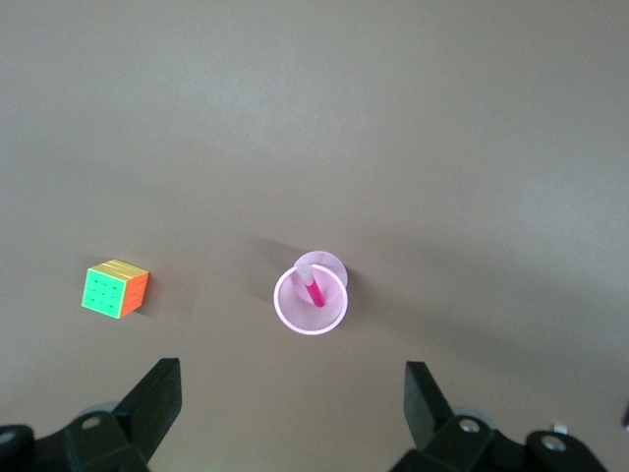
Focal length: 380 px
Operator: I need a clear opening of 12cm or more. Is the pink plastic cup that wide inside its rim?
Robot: no
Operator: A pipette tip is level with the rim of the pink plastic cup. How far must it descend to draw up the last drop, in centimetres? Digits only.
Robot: 9
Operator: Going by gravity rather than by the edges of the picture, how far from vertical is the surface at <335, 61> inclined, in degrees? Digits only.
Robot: 90
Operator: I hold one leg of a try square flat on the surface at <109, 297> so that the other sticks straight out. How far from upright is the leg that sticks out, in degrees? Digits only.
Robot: 1
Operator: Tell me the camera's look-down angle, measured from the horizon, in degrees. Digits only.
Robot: 78
